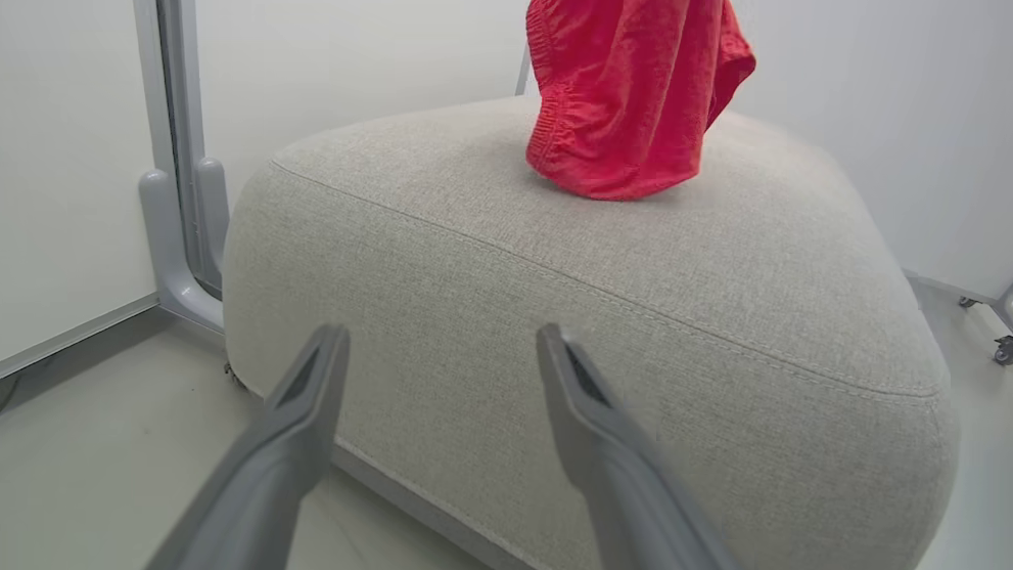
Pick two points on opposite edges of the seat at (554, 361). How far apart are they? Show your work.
Real span: about 53.9 cm
Opposite edges: (225, 327), (950, 404)
Apparent span = sqrt((950 - 225)^2 + (404 - 327)^2) = 729 px
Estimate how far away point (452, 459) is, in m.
0.377
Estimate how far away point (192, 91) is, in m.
0.602
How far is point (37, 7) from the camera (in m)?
0.429
